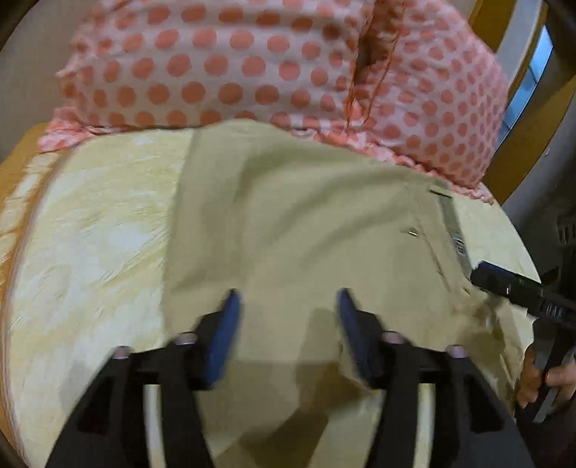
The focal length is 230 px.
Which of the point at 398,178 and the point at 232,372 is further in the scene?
the point at 398,178

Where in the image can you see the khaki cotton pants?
(298, 226)

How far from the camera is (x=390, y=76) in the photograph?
0.304 m

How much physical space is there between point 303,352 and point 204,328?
0.071m

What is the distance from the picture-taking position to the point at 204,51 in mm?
190

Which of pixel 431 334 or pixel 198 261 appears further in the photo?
pixel 431 334

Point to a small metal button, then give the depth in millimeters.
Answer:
(413,231), 204 millimeters

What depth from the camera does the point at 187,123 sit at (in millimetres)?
244

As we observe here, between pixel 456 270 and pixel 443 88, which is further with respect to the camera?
pixel 443 88

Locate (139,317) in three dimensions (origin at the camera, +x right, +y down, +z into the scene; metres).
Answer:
(-0.093, 0.051, 0.114)

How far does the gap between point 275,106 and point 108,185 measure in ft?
0.701

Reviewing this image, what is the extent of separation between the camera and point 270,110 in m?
0.260

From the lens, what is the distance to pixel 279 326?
0.134 m

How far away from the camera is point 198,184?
16.5 cm

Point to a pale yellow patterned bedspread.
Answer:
(92, 233)

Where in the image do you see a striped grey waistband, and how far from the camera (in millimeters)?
(454, 233), 234 millimeters

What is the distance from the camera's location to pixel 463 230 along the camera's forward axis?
11.42 inches

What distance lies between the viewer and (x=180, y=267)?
0.130 metres

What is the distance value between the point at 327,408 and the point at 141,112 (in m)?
0.346

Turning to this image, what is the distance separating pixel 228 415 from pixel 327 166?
213mm

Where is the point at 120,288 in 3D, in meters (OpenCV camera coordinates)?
(-0.113, 0.036, 0.121)
